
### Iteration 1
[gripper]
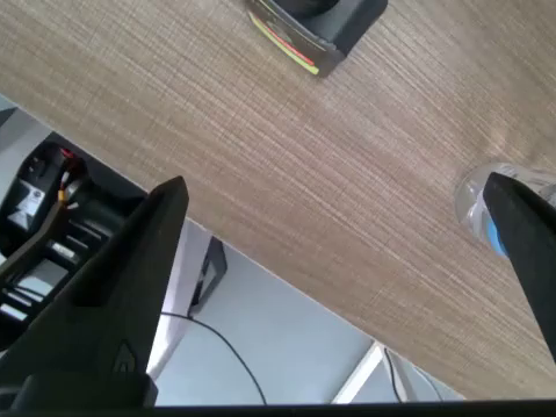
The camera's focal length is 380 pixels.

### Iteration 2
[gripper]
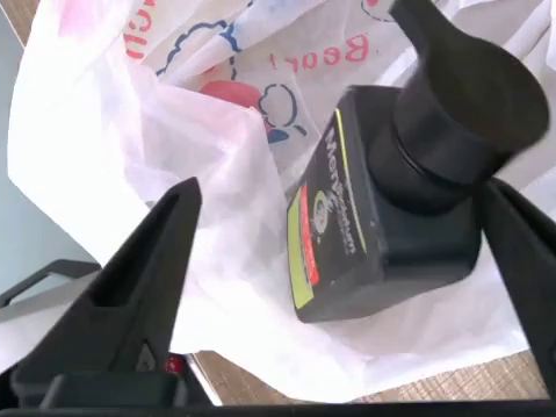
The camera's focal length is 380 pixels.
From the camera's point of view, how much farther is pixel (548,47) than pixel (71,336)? approximately 5.8 inches
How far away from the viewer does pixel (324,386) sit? approximately 7.0 inches
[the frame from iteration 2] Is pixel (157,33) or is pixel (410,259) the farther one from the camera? pixel (157,33)
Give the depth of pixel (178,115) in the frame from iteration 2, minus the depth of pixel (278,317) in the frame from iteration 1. -36.2 inches
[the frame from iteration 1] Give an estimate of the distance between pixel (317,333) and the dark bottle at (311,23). approximately 41.4 inches
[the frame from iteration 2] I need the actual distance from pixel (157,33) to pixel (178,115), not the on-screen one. approximately 1.7 inches
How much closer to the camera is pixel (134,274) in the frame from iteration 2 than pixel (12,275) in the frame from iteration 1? 24.2 inches
